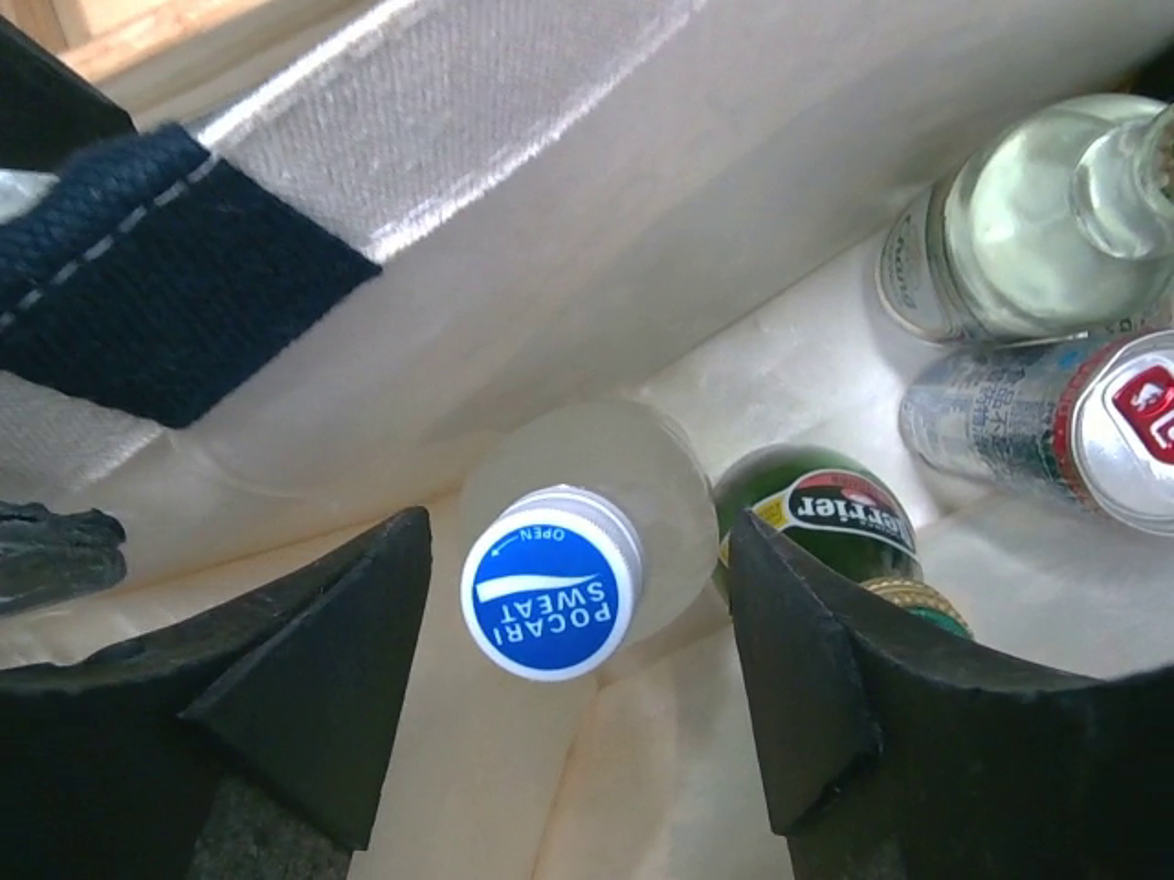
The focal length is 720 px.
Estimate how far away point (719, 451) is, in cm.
31.7
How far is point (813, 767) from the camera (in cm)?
8.6
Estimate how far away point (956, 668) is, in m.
0.07
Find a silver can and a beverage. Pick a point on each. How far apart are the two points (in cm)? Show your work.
Silver can: at (1066, 420), depth ≈ 18.2 cm
Beverage: at (1046, 242), depth ≈ 18.3 cm
Gap in the image plane ≈ 4.6 cm
Depth gap = 18.3 - 18.2 = 0.1 cm
Straight-line distance = sqrt(gap in the image plane^2 + depth gap^2) = sqrt(4.6^2 + 0.1^2) = 4.6 cm
